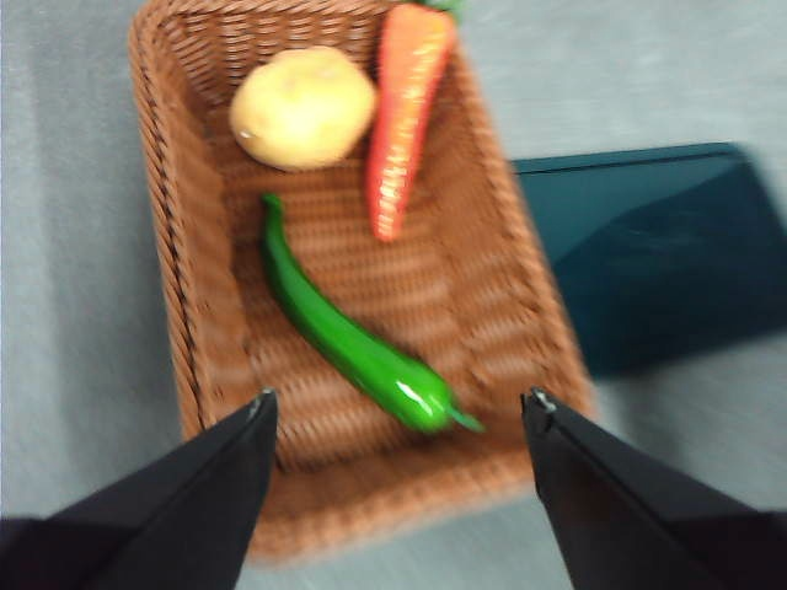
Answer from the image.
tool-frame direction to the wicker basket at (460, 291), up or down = down
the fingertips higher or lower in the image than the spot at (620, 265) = lower
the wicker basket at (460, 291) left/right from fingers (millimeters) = 36 right
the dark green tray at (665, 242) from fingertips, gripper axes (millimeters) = 201 right, then 42 down, then 313 forward
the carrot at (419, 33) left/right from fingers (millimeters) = 10 right
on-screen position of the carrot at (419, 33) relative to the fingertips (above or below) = above
